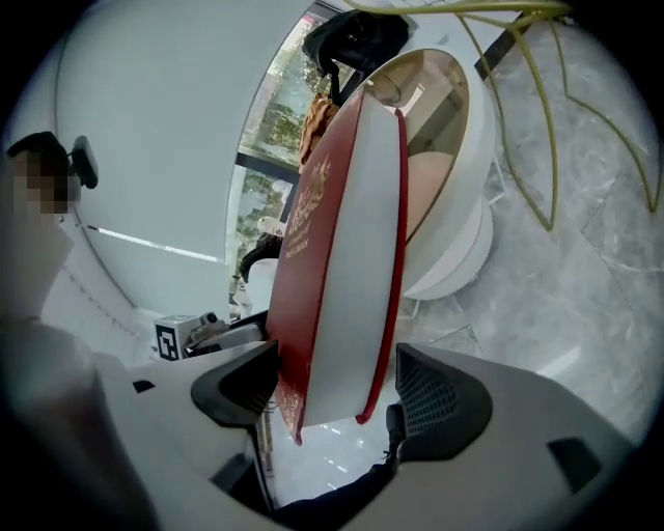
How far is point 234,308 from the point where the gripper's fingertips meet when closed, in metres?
2.17

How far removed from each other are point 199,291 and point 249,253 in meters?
1.23

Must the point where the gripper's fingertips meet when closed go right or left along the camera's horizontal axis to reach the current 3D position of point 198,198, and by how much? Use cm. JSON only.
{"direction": "left", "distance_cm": 80.2}

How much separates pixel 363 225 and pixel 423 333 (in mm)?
549

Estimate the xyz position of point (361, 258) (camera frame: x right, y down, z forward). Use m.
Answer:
(0.013, -0.004, 0.068)

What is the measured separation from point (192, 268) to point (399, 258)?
168.4cm

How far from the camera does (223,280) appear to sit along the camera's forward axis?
1.35m

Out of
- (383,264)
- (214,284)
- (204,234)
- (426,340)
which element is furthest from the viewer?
(214,284)

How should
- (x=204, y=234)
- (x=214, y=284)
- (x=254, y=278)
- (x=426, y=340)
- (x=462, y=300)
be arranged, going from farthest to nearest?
1. (x=214, y=284)
2. (x=204, y=234)
3. (x=254, y=278)
4. (x=426, y=340)
5. (x=462, y=300)

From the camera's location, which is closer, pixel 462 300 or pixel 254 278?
pixel 462 300

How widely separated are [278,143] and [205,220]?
27.37 inches

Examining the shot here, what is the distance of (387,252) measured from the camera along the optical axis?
0.07m

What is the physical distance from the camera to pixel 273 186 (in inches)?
47.10

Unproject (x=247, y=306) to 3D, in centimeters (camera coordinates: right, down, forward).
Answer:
(-74.6, 35.2, 128.7)

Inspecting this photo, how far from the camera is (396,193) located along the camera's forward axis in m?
0.07

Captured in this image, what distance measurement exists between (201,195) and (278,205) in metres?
0.67

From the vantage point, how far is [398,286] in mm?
70

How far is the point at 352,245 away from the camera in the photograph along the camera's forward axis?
0.221ft

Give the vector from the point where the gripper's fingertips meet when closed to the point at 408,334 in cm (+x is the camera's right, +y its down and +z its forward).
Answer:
(28.5, 19.1, 40.5)

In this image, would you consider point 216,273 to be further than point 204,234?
Yes

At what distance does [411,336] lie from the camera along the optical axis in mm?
499

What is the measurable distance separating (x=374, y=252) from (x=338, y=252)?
16mm

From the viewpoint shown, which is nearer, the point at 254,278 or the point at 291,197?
the point at 254,278

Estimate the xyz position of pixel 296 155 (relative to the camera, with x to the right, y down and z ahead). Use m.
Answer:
(-0.223, -0.716, 0.870)

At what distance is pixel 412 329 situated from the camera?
0.50 m

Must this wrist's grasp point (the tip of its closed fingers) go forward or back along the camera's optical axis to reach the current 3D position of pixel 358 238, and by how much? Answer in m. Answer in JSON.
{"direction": "back", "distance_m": 0.038}

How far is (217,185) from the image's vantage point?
725 millimetres
